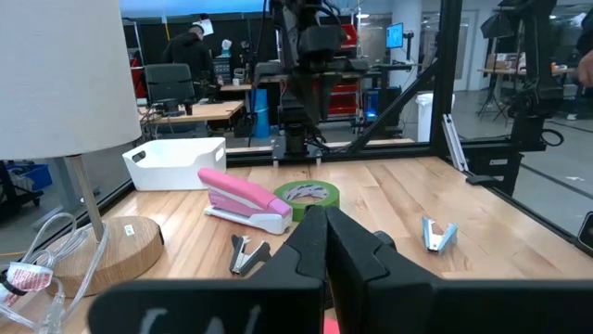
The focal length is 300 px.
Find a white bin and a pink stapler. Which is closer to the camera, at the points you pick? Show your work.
White bin: pixel (171, 166), depth ≈ 60.5 cm
Pink stapler: pixel (246, 204), depth ≈ 47.3 cm
Compare the depths: 47.3 < 60.5
Closer to the camera: pink stapler
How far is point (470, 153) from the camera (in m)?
0.77
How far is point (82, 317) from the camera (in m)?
0.32
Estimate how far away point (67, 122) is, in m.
0.29
